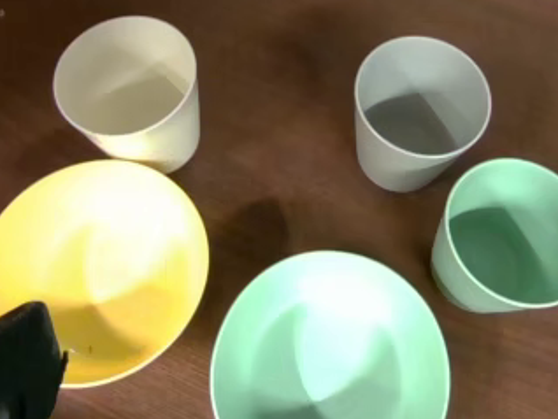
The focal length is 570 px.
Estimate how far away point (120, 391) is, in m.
0.318
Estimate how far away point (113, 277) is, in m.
0.343
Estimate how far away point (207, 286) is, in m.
0.347
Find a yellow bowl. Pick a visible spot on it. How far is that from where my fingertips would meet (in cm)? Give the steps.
Where the fingertips would meet: pixel (329, 331), depth: about 9.5 cm
Yellow bowl: pixel (95, 251), depth: about 34.8 cm
Forward = object depth - fingertip depth = 34.8 - 9.5 = 25.3 cm
Right of the fingertips: about -14.6 cm
Down from the fingertips: about 4.1 cm
Distance = sqrt(forward^2 + right^2 + down^2) = sqrt(25.3^2 + (-14.6)^2 + 4.1^2) = 29.5 cm
